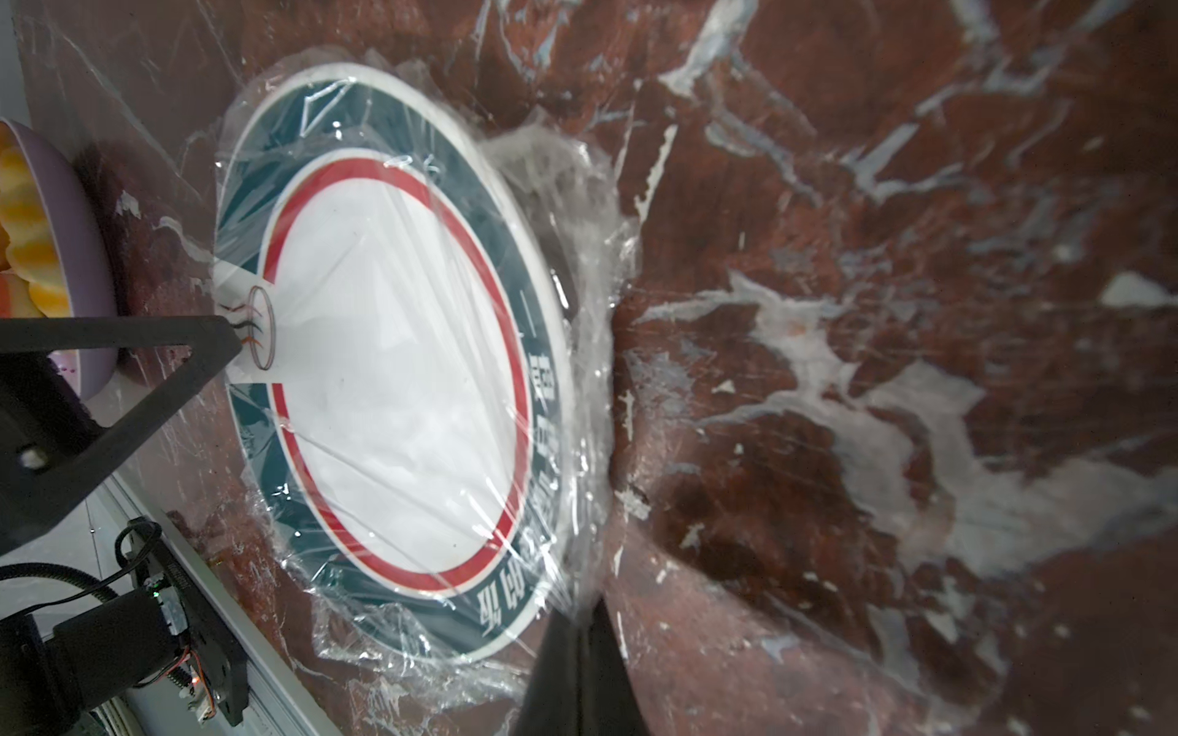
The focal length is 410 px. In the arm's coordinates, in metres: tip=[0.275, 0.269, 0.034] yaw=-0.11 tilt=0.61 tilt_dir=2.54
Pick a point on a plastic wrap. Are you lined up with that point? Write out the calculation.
Plastic wrap: pixel (587, 210)
Spot straight below the gripper: (624, 549)
Offset right in the picture ≈ -0.011 m
Offset up in the picture ≈ 0.085 m
Picture right, in the arm's axes = (cos(yaw), sin(yaw)) = (cos(-0.11), sin(-0.11)) = (0.994, -0.110)
Picture up, in the arm's axes = (-sin(yaw), cos(yaw)) = (0.110, 0.994)
Move = offset right · picture right + offset up · picture up = -0.011 · (0.994, -0.110) + 0.085 · (0.110, 0.994) = (-0.002, 0.086) m
Target = tip + move = (0.275, 0.269) + (-0.002, 0.086) = (0.273, 0.355) m
Length of the move = √((-0.002)² + 0.086²) = 0.086 m
Lined up (within 0.02 m)? 0.086 ≥ 0.02, so no
